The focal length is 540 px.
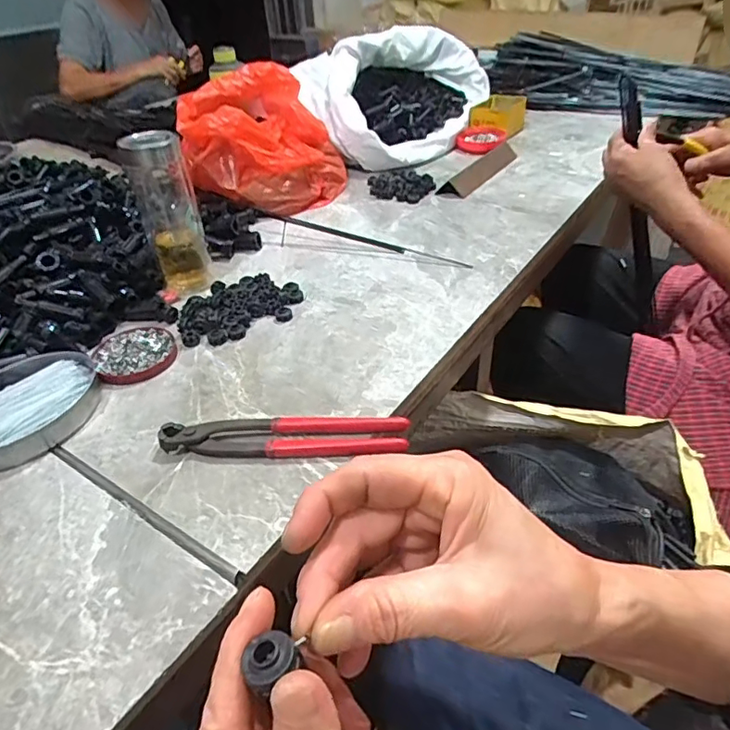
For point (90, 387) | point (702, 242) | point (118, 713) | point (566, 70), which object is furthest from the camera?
point (566, 70)

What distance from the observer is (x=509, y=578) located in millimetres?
206

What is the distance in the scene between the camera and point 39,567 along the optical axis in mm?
371

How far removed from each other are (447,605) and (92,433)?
1.264 feet

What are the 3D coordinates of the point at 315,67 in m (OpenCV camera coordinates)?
(-0.092, -0.552, 0.998)

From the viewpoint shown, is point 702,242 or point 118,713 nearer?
point 118,713

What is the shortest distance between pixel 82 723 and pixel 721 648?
0.327 meters

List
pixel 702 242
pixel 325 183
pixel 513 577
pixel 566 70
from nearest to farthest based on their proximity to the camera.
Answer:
pixel 513 577 < pixel 702 242 < pixel 325 183 < pixel 566 70

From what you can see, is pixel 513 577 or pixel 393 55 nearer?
pixel 513 577

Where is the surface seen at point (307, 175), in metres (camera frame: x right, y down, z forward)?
(-0.088, -0.287, 0.816)

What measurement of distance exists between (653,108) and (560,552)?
1099mm

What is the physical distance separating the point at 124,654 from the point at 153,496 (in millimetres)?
119

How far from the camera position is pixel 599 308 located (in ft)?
3.073

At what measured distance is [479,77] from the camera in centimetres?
102.4

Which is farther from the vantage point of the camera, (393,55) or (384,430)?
(393,55)

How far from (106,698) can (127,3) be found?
1.791 m

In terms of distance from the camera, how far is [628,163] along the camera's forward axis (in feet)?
2.095

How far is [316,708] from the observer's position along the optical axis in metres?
0.178

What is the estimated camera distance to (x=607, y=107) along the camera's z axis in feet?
3.529

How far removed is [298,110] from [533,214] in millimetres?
405

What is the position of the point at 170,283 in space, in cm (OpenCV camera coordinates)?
(-23.9, -10.1, 66.4)

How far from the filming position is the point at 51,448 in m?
0.461

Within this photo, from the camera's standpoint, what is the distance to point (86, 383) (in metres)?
0.507
